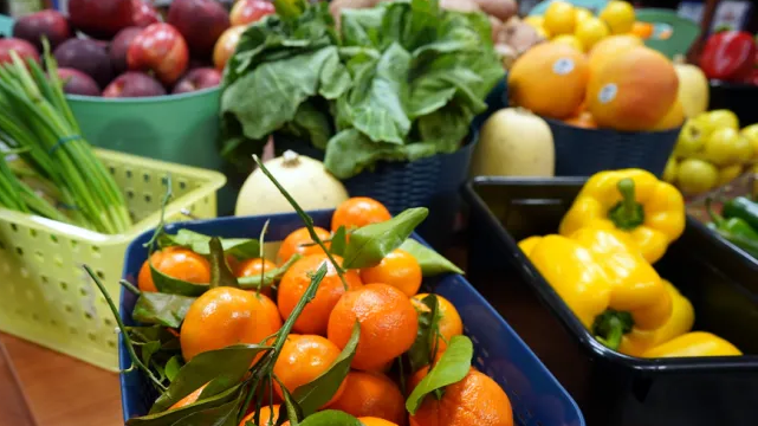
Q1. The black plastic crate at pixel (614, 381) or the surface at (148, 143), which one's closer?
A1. I'd say the black plastic crate at pixel (614, 381).

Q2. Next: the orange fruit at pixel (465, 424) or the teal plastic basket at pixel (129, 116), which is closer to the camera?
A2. The orange fruit is the nearer one.

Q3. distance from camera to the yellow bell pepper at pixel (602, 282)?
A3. It's about 0.580 m away.

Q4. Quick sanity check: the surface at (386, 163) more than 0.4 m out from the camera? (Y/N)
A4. Y

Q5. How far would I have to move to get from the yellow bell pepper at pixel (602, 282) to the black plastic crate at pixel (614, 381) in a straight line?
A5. roughly 0.110 m

